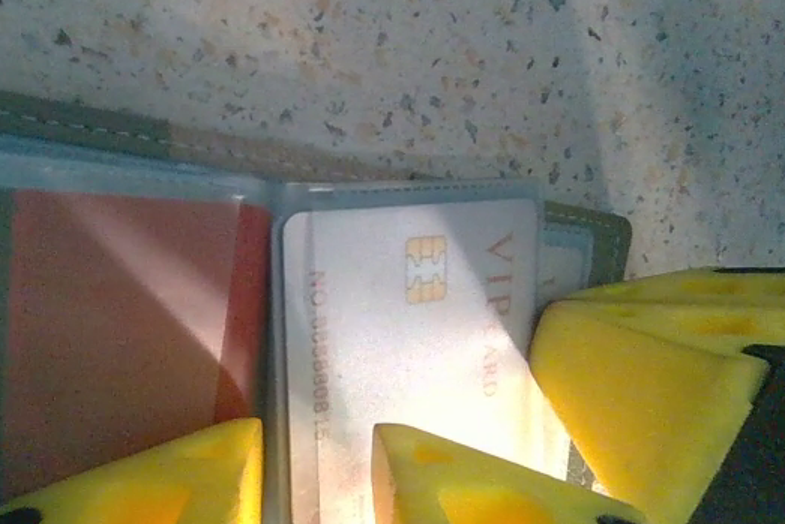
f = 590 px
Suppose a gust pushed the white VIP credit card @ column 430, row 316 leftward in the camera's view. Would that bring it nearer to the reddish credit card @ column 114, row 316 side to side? yes
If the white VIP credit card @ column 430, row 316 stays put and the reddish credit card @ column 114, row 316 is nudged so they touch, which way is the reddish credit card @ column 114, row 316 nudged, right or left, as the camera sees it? right
